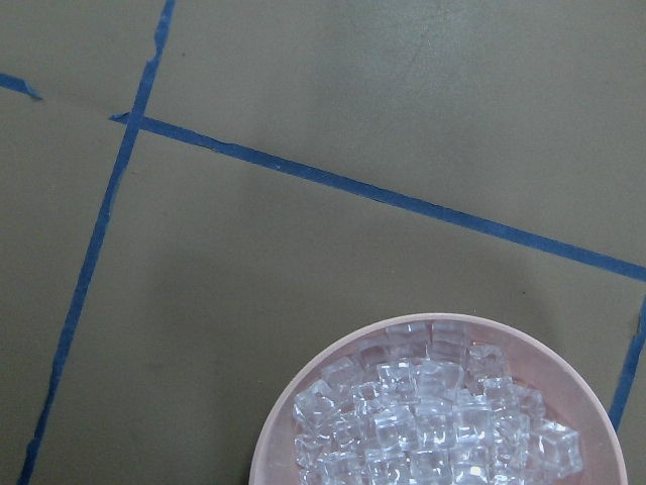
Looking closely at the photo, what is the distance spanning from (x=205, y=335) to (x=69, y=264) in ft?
0.385

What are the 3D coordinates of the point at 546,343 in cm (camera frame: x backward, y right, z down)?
(-34.4, 16.4, 7.5)

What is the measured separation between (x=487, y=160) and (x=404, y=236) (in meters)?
0.083

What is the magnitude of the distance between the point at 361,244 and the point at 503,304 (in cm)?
11.3

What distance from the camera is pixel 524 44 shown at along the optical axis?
34.4cm

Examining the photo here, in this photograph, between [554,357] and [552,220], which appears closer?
[554,357]

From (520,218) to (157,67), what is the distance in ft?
0.963

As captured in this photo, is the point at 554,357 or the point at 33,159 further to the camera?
the point at 33,159

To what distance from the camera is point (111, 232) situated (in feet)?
1.158

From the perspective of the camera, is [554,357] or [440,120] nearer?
[554,357]

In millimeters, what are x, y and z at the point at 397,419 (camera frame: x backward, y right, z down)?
(-289, 45, 111)

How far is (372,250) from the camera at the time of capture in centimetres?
34.7

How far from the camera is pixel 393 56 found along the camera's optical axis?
1.139 feet

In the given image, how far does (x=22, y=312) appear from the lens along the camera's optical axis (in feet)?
1.164

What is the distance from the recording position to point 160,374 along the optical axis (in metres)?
0.352

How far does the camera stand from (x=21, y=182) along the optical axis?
35.5 centimetres

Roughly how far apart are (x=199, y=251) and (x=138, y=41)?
16.5 centimetres

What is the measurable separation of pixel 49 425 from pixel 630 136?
485mm

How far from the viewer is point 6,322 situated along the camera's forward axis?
355 mm

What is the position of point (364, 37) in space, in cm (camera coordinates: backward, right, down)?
(-34.8, 3.0, -15.1)

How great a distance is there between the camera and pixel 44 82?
0.354 meters
